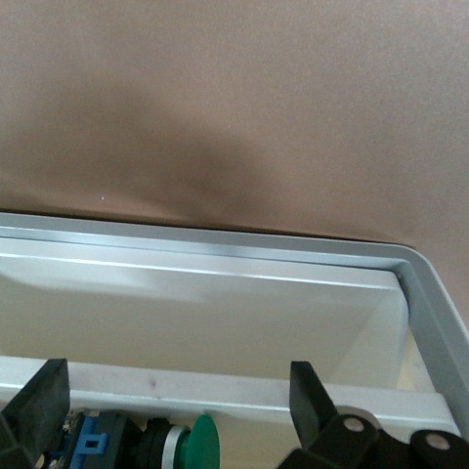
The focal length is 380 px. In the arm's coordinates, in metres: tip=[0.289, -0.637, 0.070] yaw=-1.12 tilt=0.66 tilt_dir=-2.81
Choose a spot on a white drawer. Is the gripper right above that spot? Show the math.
White drawer: at (182, 243)
Where the gripper would land: (179, 381)
Gap right in the image ≈ -0.005 m
Gap up in the image ≈ 0.021 m
Image right, in the arm's axes = (cos(yaw), sin(yaw)) = (cos(-1.12), sin(-1.12)) = (0.436, -0.900)
Image up, in the arm's axes = (-sin(yaw), cos(yaw)) = (0.900, 0.436)
Move = gap right × image right + gap up × image up = -0.005 × (0.436, -0.900) + 0.021 × (0.900, 0.436) = (0.017, 0.014) m
Goal = tip + move = (0.289, -0.637) + (0.017, 0.014) = (0.306, -0.623) m
Length of the move = √(0.017² + 0.014²) = 0.022 m
Lined up (within 0.02 m)? 0.022 ≥ 0.02, so no
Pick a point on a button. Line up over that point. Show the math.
Button: at (202, 445)
Where the gripper would land: (179, 381)
Gap right in the image ≈ 0.013 m
Gap up in the image ≈ 0.008 m (measured parallel to the ground, though from here the point appears below the landing spot)
Image right, in the arm's axes = (cos(yaw), sin(yaw)) = (cos(-1.12), sin(-1.12)) = (0.436, -0.900)
Image up, in the arm's axes = (-sin(yaw), cos(yaw)) = (0.900, 0.436)
Move = gap right × image right + gap up × image up = 0.013 × (0.436, -0.900) + 0.008 × (0.900, 0.436) = (0.013, -0.008) m
Goal = tip + move = (0.289, -0.637) + (0.013, -0.008) = (0.302, -0.645) m
Length of the move = √(0.013² + (-0.008)²) = 0.015 m
Lined up already (within 0.02 m)? 0.015 < 0.02, so yes
